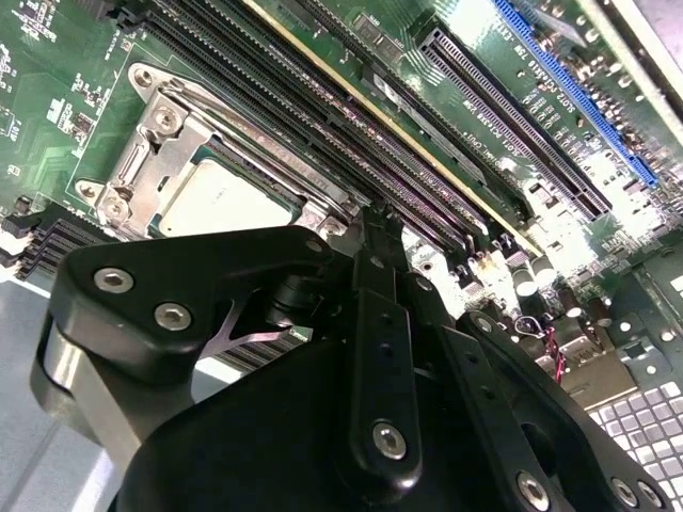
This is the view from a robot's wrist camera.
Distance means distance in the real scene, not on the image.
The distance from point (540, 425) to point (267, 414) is 2.4 inches.
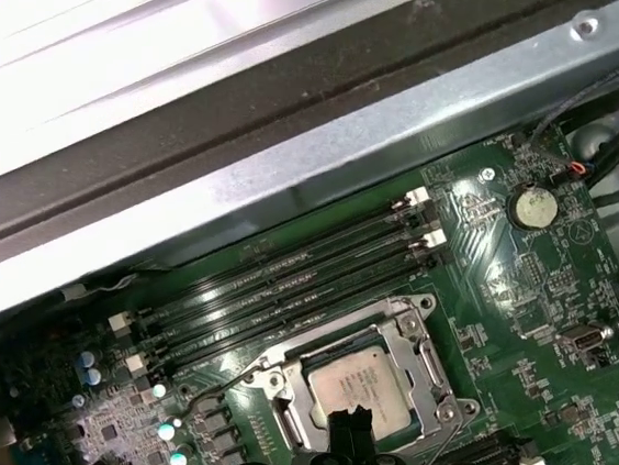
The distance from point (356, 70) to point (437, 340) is 6.9 inches.
